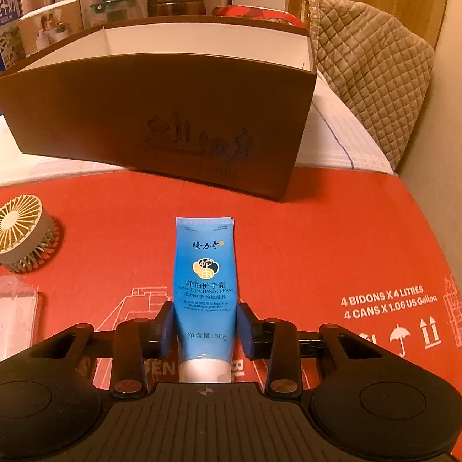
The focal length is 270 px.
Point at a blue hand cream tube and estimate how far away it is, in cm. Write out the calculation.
Pixel: (205, 291)
Endpoints: (173, 300), (237, 300)
Span in pixels = 237 - 173 = 64 px
True span ≈ 3.5 cm
Distance from the camera = focal length × true span / span in pixels = 270 × 3.5 / 64 = 14.8 cm
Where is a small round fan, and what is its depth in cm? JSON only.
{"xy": [20, 233], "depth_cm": 17.0}
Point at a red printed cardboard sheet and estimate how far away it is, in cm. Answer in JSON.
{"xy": [349, 252], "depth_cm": 19.7}
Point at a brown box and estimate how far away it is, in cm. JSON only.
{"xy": [203, 98], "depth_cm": 16.6}
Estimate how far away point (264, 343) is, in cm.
9.4
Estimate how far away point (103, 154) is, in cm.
24.6
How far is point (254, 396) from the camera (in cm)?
5.5
